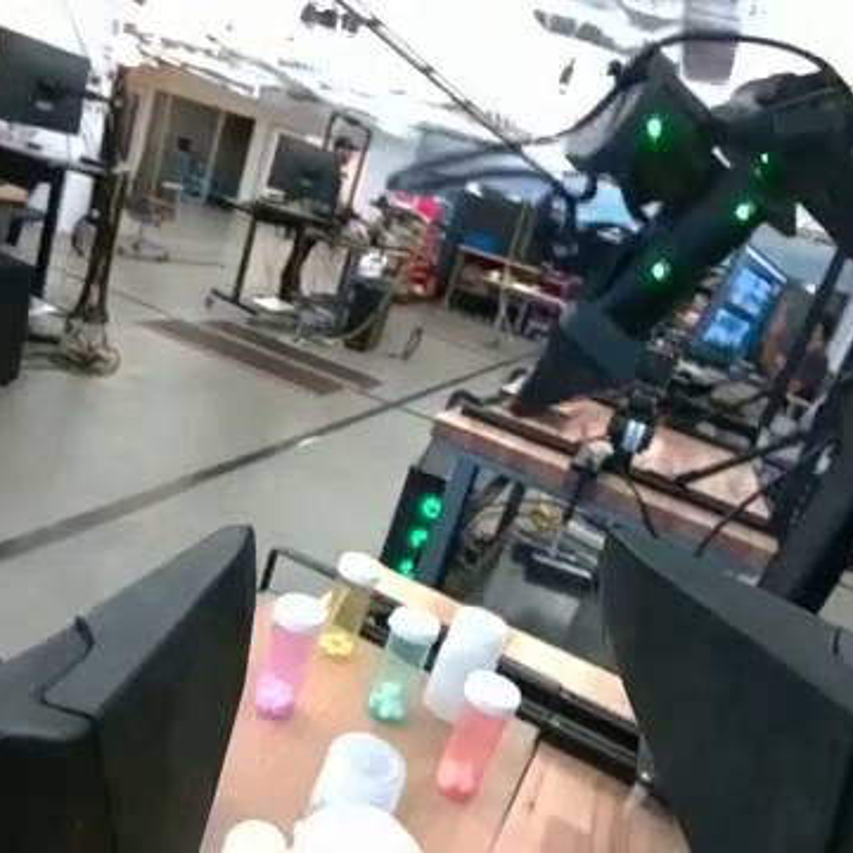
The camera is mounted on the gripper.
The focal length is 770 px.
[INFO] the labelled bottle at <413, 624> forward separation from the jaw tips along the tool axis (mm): 260
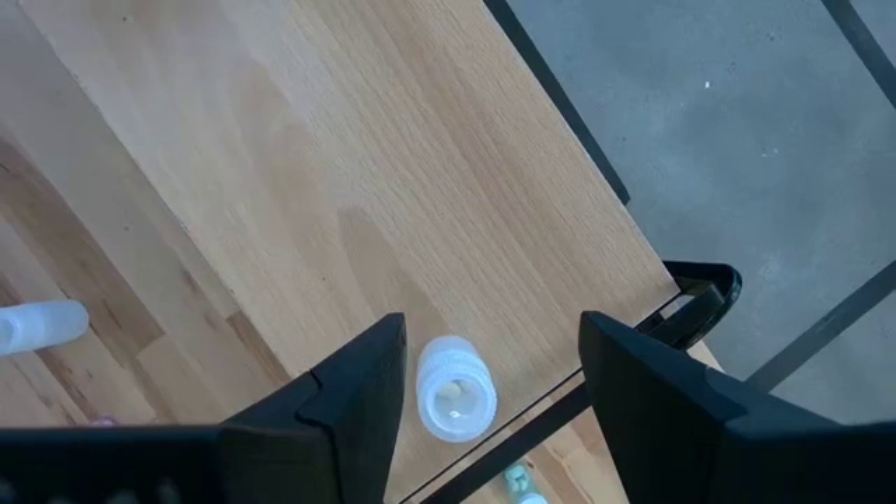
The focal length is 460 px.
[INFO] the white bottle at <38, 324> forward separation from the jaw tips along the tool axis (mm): 180
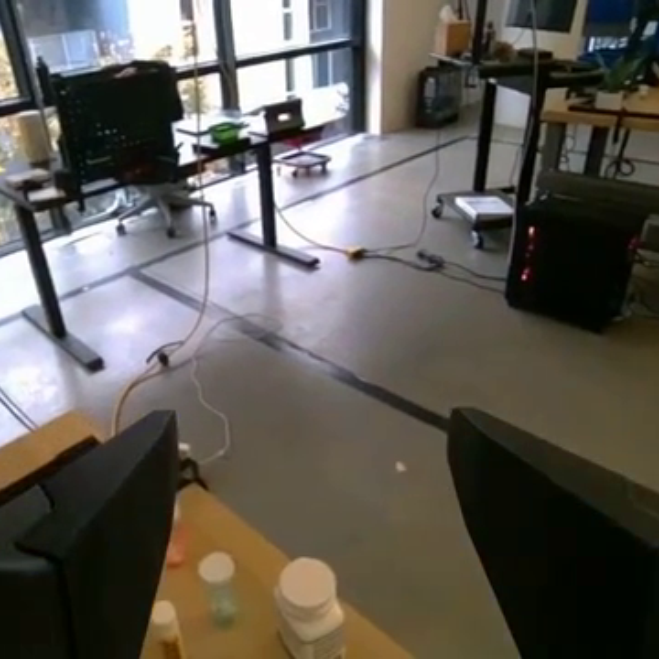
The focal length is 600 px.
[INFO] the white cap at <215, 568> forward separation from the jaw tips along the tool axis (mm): 263
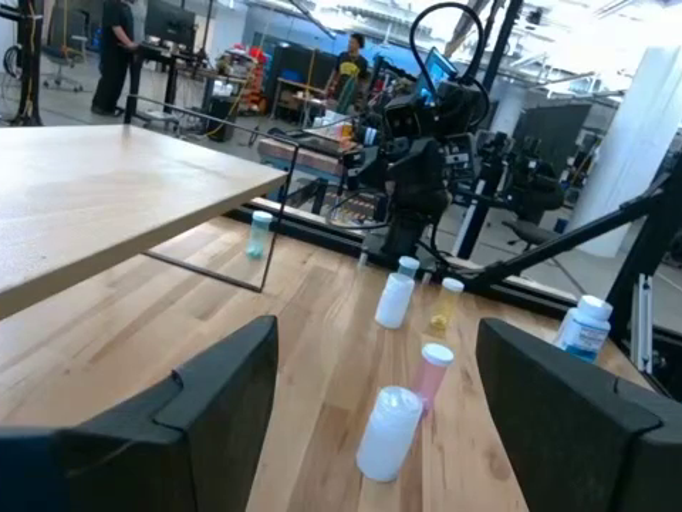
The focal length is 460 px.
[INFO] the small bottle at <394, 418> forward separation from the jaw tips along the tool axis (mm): 157
